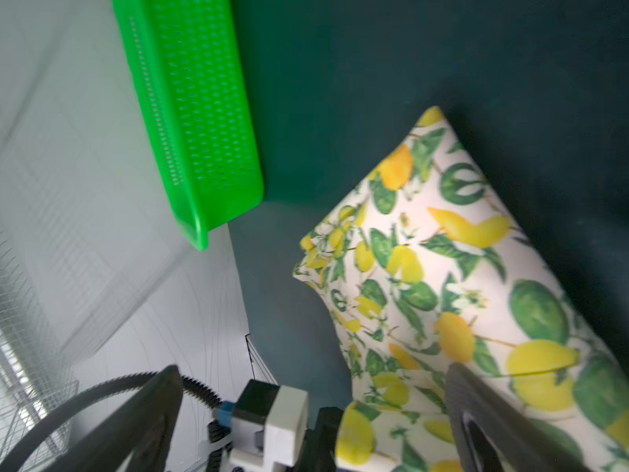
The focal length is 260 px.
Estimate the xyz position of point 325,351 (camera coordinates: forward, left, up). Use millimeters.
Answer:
(331, -14, -133)

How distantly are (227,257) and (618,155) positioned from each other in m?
0.617

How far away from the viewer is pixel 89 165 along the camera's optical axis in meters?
0.442

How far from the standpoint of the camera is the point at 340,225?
21.6cm

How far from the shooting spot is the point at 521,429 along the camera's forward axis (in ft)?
0.221

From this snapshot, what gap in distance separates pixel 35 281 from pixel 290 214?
0.472 m

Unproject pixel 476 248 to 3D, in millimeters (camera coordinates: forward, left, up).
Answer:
(122, -74, -5)

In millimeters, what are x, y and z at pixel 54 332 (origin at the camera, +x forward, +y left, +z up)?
(479, 472, -164)

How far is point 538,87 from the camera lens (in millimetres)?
107

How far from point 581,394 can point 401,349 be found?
0.088 m

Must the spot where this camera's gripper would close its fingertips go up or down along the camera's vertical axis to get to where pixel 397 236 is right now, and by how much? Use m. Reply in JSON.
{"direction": "up", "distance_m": 0.048}

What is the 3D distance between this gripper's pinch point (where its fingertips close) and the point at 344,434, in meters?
0.084

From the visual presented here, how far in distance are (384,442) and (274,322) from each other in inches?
13.97

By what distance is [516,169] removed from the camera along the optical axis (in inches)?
4.73

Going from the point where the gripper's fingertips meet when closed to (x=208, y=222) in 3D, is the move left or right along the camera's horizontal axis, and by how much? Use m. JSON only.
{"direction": "left", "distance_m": 0.117}

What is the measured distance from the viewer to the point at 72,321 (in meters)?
0.490

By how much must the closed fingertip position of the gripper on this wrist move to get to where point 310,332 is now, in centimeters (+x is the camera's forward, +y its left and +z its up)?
(25.8, 0.3, -7.1)

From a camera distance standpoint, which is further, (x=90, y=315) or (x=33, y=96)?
(x=90, y=315)

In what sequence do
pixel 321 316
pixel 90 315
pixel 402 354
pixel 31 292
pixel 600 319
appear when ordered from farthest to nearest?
pixel 90 315 > pixel 31 292 > pixel 321 316 > pixel 402 354 > pixel 600 319

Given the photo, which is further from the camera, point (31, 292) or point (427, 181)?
point (31, 292)

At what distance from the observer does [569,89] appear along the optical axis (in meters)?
0.100

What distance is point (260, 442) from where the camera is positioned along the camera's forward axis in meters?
0.171

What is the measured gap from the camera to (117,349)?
548mm

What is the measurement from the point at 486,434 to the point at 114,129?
58.5 cm

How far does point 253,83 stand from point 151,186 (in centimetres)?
31.3

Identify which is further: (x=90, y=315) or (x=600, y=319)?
(x=90, y=315)

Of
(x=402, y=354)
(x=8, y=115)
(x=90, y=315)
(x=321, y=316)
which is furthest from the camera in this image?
(x=90, y=315)
